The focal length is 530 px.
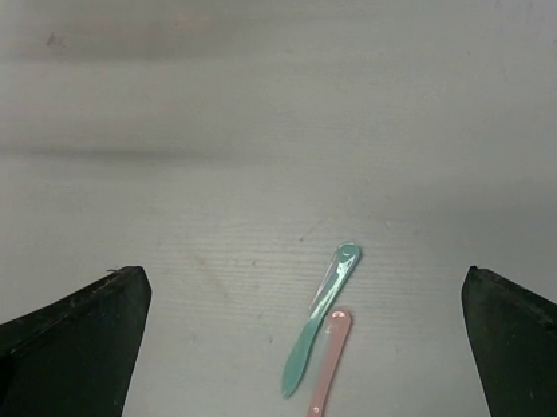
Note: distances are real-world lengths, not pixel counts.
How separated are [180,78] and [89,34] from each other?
9.6cm

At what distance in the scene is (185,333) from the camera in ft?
1.160

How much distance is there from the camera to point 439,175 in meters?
0.340

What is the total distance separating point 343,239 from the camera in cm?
34.4

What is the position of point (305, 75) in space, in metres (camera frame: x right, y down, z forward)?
(0.020, -0.096, 0.380)

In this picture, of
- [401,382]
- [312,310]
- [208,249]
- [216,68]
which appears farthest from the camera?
[216,68]

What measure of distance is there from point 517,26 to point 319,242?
0.202m

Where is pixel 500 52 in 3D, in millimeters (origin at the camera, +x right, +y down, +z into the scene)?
(151, -106, 351)

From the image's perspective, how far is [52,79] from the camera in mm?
432

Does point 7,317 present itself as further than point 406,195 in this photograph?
Yes

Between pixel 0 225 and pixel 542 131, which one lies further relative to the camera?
pixel 0 225

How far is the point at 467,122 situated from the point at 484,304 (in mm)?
242

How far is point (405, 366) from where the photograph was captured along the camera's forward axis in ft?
1.038

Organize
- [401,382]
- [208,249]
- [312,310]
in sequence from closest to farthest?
[401,382], [312,310], [208,249]

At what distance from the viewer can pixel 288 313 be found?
34.1cm

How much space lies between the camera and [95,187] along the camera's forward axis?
0.398 meters

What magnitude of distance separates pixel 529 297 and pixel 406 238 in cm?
22.5

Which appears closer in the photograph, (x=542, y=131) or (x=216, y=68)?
(x=542, y=131)

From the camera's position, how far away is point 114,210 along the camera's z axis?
15.31 inches

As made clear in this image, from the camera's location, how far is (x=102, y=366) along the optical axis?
4.70 inches

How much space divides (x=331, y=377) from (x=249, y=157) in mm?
159

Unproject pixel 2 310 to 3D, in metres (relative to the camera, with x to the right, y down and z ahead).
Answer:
(-0.201, 0.074, 0.390)

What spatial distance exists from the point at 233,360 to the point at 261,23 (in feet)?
0.807
